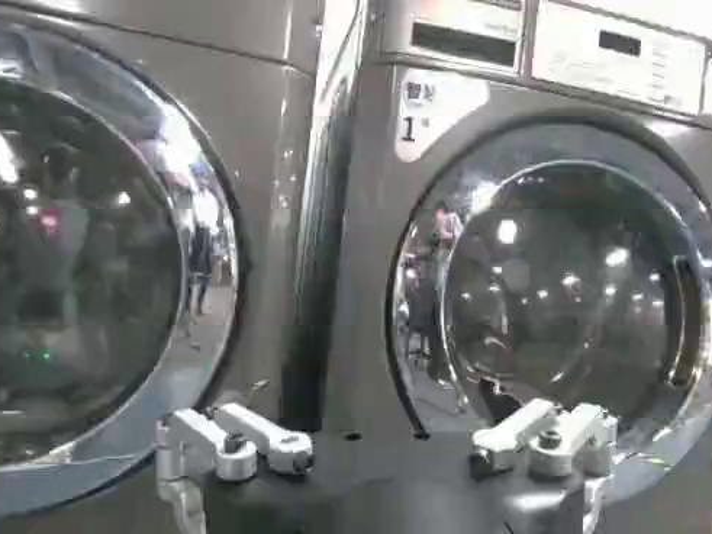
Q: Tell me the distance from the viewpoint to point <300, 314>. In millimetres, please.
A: 695 millimetres
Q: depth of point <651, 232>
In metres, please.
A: 0.74 metres
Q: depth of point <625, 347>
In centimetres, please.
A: 77 centimetres
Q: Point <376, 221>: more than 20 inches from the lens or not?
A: yep
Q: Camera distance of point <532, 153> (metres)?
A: 0.68 metres
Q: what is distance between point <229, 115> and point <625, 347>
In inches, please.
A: 28 inches
